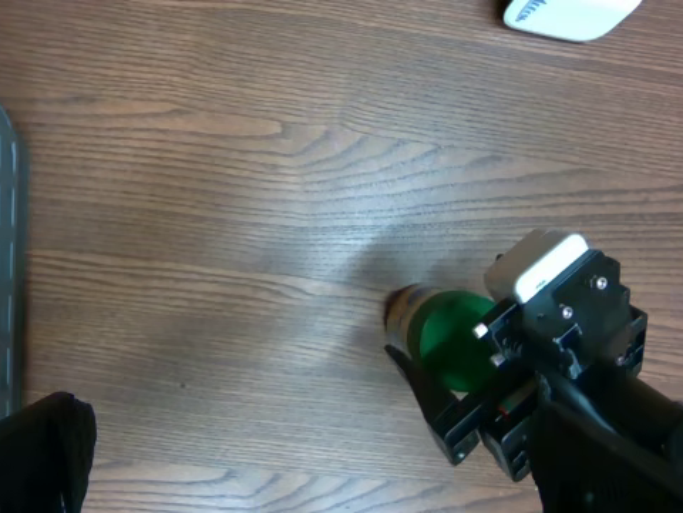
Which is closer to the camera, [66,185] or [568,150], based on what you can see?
[66,185]

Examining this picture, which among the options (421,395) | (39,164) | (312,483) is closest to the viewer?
(421,395)

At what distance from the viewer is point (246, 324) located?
0.368 metres

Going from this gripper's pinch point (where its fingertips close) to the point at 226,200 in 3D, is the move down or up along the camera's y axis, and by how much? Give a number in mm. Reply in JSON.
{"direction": "up", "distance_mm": 79}

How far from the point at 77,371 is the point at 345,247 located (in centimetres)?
23.3

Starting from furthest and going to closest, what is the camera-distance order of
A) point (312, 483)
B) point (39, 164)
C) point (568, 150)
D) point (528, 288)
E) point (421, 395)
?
point (568, 150) > point (312, 483) > point (39, 164) > point (421, 395) > point (528, 288)

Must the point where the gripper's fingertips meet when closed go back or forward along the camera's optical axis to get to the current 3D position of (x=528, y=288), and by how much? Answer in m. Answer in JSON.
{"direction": "forward", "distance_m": 0.104}

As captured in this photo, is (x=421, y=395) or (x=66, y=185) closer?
(x=421, y=395)

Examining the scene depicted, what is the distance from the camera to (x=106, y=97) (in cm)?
34.6

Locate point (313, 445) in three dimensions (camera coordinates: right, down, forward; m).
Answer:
(-0.023, 0.156, 0.380)

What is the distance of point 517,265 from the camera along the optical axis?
0.209 metres

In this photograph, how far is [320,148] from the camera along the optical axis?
14.72 inches

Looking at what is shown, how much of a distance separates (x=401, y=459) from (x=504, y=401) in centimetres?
18.9

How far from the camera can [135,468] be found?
0.357 metres

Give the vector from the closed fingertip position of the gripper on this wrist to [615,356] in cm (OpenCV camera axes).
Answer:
(13.6, 1.3, 13.0)

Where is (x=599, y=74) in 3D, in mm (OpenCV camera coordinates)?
(221, -156, 411)

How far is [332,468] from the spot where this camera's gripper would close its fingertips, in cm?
32.1

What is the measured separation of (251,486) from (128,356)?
0.145 m

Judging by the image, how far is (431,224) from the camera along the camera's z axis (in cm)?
39.0

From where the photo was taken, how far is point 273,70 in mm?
366

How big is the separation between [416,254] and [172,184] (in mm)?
204

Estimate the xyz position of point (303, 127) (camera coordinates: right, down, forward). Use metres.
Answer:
(-0.031, -0.104, 0.371)

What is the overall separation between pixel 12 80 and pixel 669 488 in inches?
17.05

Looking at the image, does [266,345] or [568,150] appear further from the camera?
[568,150]

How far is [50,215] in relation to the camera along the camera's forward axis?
34.1 cm

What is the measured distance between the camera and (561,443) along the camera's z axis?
0.088 meters

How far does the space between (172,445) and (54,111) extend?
0.911 feet
